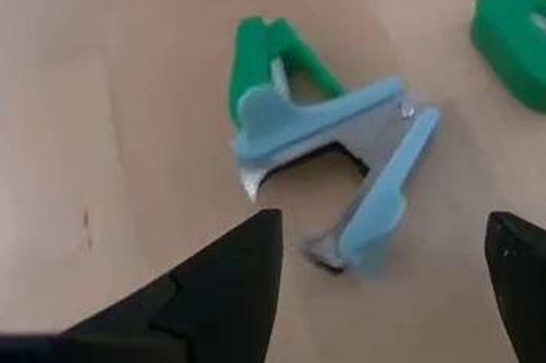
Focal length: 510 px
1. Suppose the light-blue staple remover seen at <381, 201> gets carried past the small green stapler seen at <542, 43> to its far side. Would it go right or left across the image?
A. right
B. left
A.
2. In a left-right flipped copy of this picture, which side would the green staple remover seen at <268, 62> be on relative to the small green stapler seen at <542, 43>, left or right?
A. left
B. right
B.
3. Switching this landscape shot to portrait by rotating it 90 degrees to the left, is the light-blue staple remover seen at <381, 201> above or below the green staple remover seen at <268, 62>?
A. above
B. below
A.
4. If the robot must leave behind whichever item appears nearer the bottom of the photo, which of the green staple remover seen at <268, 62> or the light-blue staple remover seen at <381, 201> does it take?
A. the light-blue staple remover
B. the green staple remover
B.
